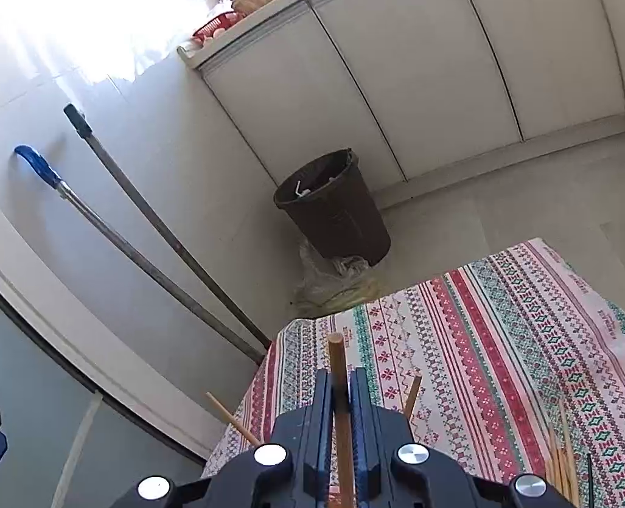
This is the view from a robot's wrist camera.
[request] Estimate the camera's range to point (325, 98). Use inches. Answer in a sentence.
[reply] The estimated depth of point (325, 98) from the camera is 42 inches.
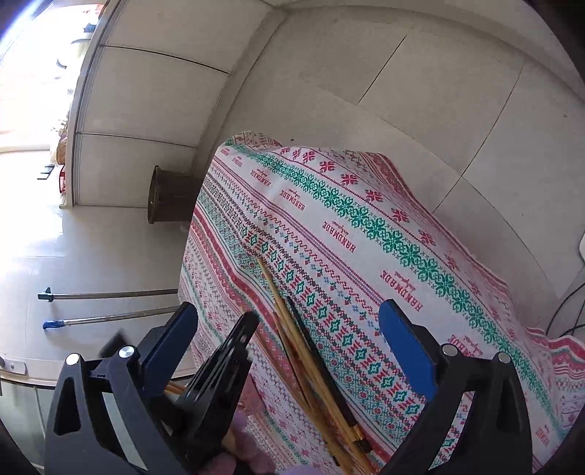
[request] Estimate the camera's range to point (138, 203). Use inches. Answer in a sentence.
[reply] The estimated depth of point (138, 203) from the camera is 40 inches.
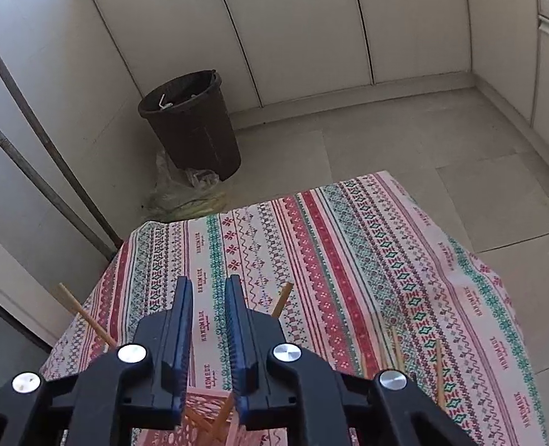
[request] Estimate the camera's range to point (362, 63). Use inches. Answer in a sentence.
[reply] The estimated depth of point (362, 63) from the camera is 41 inches.
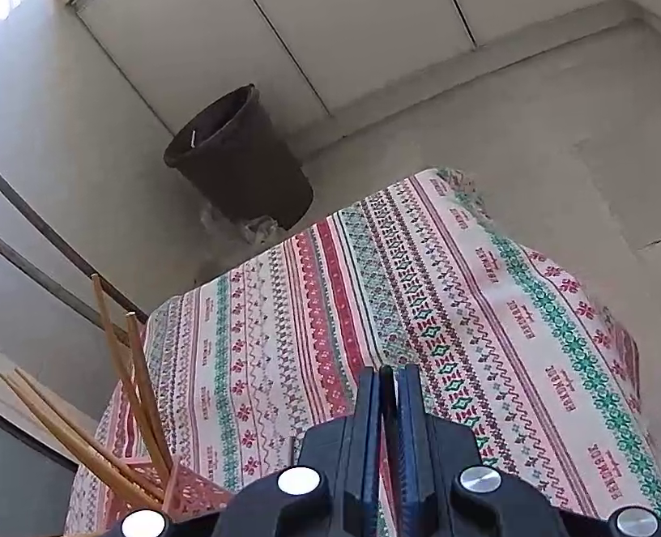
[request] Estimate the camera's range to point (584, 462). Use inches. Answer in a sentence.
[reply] The estimated depth of point (584, 462) from the camera is 11 inches.
